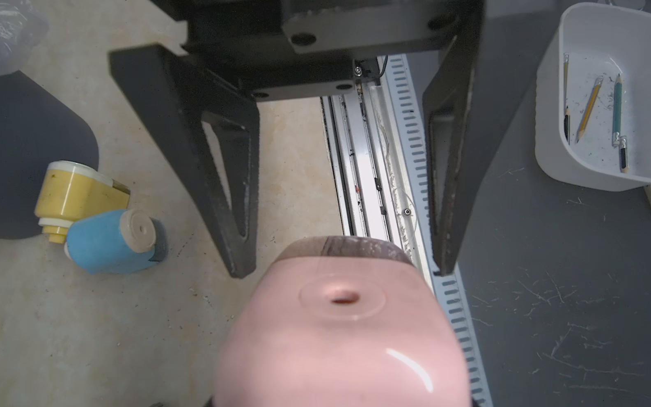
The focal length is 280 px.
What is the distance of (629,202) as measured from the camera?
1.011 feet

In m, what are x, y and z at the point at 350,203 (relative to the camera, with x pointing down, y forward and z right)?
(0.000, 0.318, 0.030)

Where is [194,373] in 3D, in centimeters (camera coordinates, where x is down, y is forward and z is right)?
(12.9, 22.6, -10.7)

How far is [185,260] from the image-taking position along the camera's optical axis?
0.718ft

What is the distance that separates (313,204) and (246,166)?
0.164 metres

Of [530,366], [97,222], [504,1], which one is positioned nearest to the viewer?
[504,1]

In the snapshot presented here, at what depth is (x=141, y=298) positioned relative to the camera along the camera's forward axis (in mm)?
223

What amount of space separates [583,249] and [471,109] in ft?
1.182

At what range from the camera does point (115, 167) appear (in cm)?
23.5

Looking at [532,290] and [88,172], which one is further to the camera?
[532,290]

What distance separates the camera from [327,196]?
282 millimetres

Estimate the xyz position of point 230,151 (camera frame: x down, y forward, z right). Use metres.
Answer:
(-0.020, 0.114, -0.039)

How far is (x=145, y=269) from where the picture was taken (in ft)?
0.728

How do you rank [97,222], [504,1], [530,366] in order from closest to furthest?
[504,1] → [97,222] → [530,366]

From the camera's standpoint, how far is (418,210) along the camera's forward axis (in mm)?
323

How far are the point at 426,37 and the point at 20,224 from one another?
302mm

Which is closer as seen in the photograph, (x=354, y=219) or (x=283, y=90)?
(x=283, y=90)

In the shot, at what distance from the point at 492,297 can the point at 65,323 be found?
41.3cm

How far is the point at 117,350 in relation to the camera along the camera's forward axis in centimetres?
23.0

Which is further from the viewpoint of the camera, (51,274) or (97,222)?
(51,274)

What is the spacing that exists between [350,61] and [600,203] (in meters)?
0.378

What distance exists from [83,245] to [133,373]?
109mm

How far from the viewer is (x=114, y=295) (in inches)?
8.86
